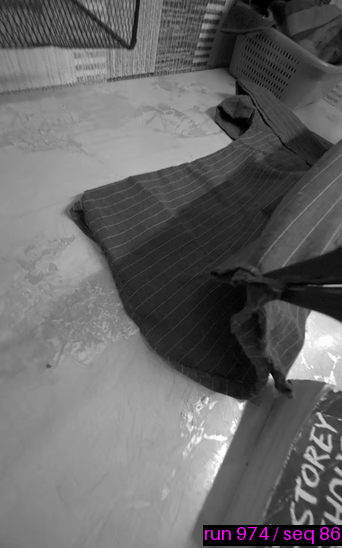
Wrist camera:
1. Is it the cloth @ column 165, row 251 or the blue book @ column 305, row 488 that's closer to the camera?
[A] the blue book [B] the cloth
[A]
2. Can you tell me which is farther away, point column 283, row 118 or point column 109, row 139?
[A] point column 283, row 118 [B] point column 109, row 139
[A]
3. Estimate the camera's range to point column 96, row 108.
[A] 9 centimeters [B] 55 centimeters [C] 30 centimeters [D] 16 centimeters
[C]
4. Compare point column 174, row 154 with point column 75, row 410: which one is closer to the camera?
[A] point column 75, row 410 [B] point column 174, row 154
[A]
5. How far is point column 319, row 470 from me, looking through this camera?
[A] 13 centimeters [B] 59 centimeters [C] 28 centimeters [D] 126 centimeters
[A]
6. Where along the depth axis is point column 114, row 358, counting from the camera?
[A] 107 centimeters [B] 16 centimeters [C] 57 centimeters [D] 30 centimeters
[B]
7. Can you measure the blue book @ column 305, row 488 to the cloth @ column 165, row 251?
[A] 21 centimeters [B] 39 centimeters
[A]
